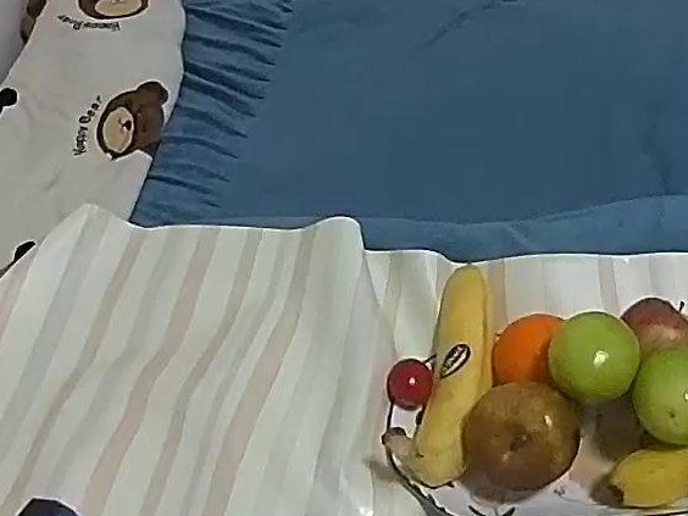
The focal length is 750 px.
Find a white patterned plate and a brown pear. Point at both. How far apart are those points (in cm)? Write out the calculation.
White patterned plate: pixel (506, 511), depth ≈ 38.4 cm
Brown pear: pixel (521, 436), depth ≈ 37.6 cm
Gap across the image ≈ 4.4 cm
Depth gap = 38.4 - 37.6 = 0.8 cm
Straight-line distance = sqrt(gap across the image^2 + depth gap^2) = sqrt(4.4^2 + 0.8^2) = 4.5 cm
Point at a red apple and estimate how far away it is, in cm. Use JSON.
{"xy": [659, 322], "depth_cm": 41.6}
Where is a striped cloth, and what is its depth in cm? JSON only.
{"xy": [262, 497], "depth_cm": 38.5}
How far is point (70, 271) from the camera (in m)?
0.506
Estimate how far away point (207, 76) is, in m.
1.198
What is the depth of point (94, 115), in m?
1.064
